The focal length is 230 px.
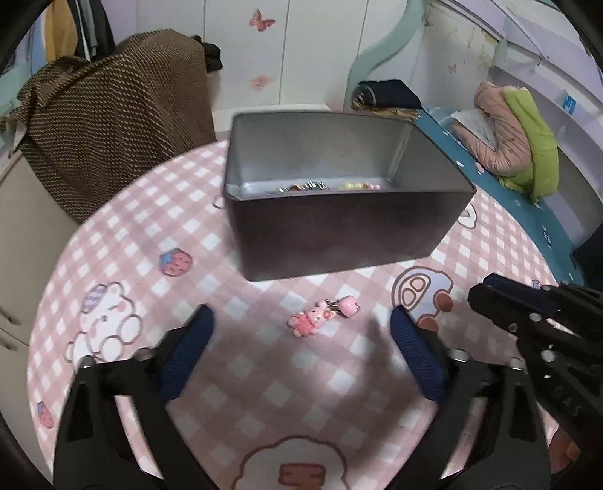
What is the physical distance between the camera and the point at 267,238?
0.354ft

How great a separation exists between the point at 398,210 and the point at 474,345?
0.12m

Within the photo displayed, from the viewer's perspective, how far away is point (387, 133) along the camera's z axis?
168 mm

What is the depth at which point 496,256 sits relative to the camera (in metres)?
0.17

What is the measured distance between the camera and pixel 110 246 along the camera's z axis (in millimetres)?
142

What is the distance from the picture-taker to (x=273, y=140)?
0.16m

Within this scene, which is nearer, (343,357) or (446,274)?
(343,357)

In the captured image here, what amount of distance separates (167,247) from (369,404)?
0.17 m

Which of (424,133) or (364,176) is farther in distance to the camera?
(364,176)

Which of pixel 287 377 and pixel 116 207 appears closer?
pixel 287 377

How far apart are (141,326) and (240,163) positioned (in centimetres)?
13.4

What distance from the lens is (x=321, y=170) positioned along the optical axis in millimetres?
191

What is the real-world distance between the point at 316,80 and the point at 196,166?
1.15 meters

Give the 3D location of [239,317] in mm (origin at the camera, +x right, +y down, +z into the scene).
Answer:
(-36, 43, 125)

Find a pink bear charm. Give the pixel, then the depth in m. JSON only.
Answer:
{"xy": [319, 317], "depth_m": 0.125}

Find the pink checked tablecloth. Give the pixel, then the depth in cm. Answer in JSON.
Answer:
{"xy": [143, 226], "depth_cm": 15.7}

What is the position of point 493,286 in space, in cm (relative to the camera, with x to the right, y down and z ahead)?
(12.1, 2.8, 10.8)

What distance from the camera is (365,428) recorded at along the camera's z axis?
8.9cm

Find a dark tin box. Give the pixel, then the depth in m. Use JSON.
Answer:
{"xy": [339, 234], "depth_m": 0.115}

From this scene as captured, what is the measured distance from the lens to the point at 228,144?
0.366ft
